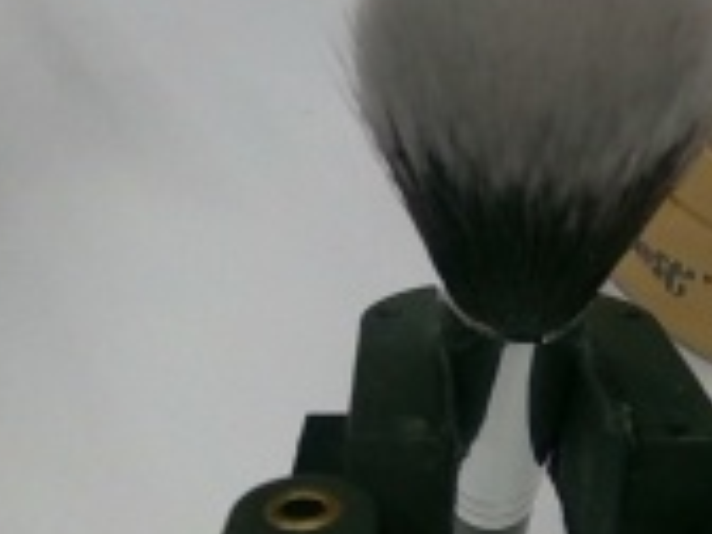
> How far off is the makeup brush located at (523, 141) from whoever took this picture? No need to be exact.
About 0.07 m.
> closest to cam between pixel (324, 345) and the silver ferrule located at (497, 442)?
The silver ferrule located at (497, 442).
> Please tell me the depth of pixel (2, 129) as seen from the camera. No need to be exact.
About 0.36 m.
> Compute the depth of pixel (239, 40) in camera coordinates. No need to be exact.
About 0.39 m.
